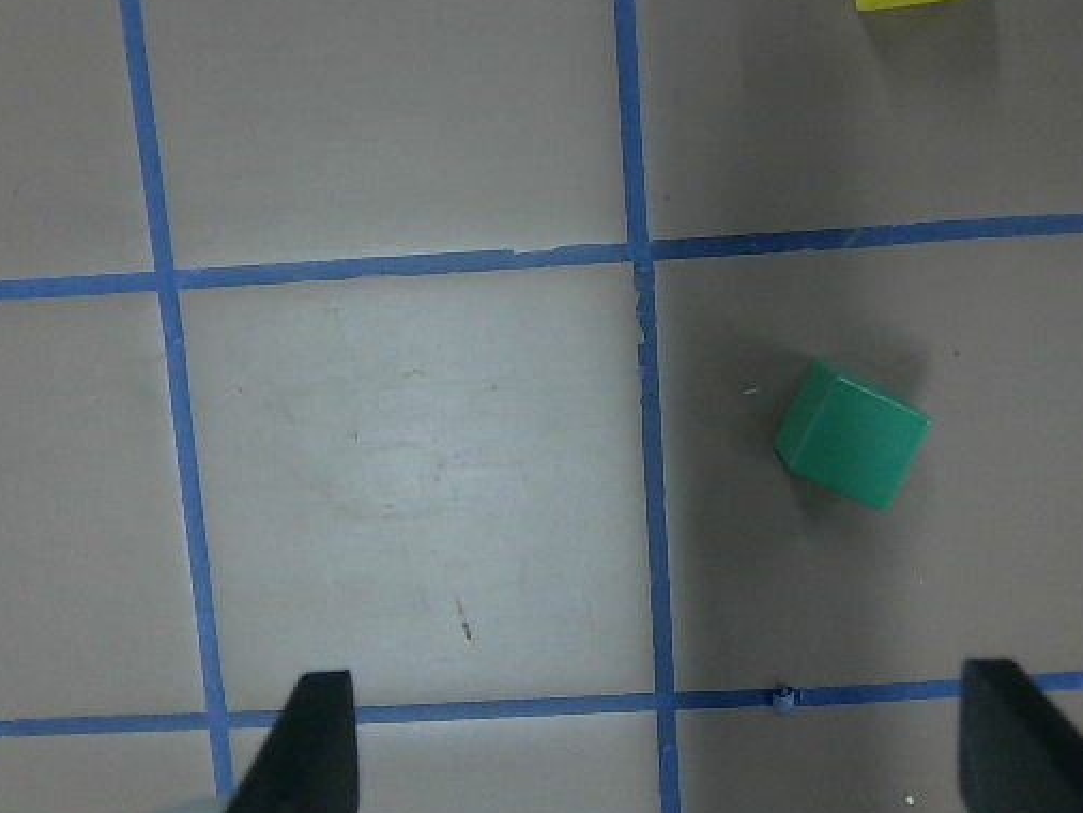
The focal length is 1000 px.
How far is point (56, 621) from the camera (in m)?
0.554
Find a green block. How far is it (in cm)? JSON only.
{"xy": [850, 435], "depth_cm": 47.0}
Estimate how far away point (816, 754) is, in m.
0.559
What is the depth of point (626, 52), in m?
0.478
